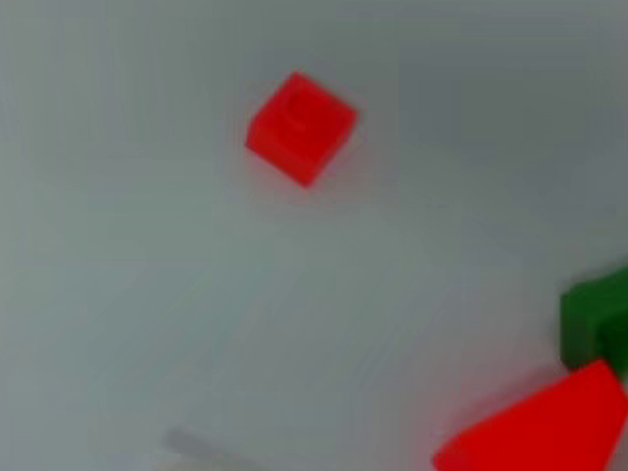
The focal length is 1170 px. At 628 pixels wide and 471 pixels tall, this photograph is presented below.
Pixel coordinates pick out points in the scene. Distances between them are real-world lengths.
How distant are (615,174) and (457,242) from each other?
0.122ft

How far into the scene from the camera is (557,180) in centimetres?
24.1

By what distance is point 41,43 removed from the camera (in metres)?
0.236

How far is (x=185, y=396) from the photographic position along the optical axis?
8.29 inches

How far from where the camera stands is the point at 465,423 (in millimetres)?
217

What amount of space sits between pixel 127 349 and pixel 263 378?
25 mm

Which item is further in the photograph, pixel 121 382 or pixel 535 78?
pixel 535 78

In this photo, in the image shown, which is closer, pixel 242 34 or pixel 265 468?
pixel 265 468

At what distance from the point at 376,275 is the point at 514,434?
42mm

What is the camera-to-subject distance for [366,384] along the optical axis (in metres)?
0.217

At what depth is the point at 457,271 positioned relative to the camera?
0.229m

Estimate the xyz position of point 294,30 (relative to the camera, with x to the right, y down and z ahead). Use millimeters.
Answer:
(-4, -43, 246)

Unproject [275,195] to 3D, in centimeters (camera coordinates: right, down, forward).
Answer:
(-0.8, -0.8, 23.0)

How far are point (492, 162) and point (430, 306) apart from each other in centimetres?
3.5

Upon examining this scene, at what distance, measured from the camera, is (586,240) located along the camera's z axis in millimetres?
236

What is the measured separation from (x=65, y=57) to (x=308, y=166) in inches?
2.18

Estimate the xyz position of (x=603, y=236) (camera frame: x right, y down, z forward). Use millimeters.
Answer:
(57, 0, 237)

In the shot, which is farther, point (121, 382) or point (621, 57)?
point (621, 57)

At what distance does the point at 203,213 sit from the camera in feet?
0.741

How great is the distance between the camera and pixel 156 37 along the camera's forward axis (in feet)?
0.790

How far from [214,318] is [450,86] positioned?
2.81 inches
